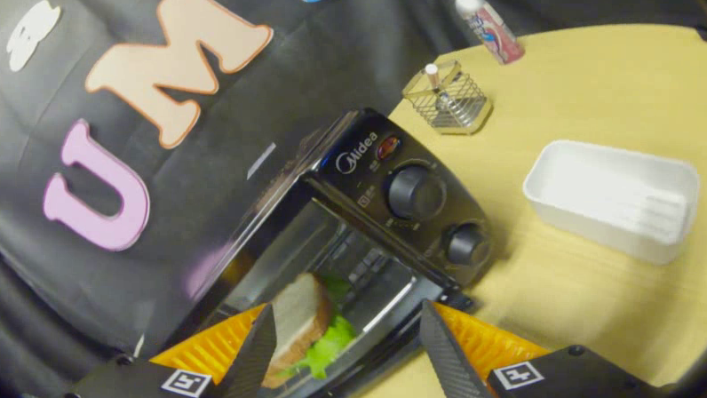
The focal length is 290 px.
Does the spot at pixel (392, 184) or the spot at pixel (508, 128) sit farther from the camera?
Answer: Probably the spot at pixel (508, 128).
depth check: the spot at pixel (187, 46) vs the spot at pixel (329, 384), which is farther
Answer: It would be the spot at pixel (187, 46).
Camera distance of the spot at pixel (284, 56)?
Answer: Estimated at 559 millimeters.
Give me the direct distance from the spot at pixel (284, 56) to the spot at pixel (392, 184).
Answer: Around 566 millimeters.
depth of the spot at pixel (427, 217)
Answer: The spot at pixel (427, 217) sits about 158 millimeters away.
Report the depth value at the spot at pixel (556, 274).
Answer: 181 millimeters or so.
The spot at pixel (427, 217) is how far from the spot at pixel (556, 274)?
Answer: Straight line: 133 millimeters.
